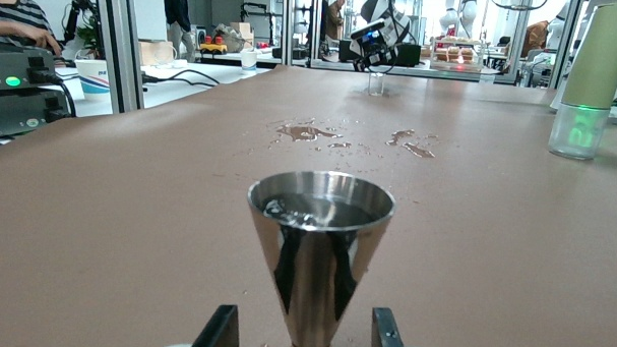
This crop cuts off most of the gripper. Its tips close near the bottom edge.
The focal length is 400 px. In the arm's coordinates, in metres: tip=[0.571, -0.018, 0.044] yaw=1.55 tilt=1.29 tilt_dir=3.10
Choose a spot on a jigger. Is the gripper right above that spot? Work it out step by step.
Jigger: pixel (326, 245)
Spot straight below the gripper: (303, 338)
Gap right in the image ≈ 0.008 m
Gap up in the image ≈ -0.031 m, after correcting for the viewing angle (in raw pixels, the point is above the landing spot)
Image right, in the arm's axes = (cos(yaw), sin(yaw)) = (cos(1.55), sin(1.55)) = (0.021, 1.000)
Image up, in the arm's axes = (-sin(yaw), cos(yaw)) = (-1.000, 0.021)
Move = gap right × image right + gap up × image up = 0.008 × (0.021, 1.000) + (-0.031) × (-1.000, 0.021) = (0.031, 0.007) m
Target = tip + move = (0.571, -0.018) + (0.031, 0.007) = (0.602, -0.011) m
Distance to move = √(0.031² + 0.007²) = 0.032 m
Lined up (within 0.02 m)? 0.032 ≥ 0.02, so no
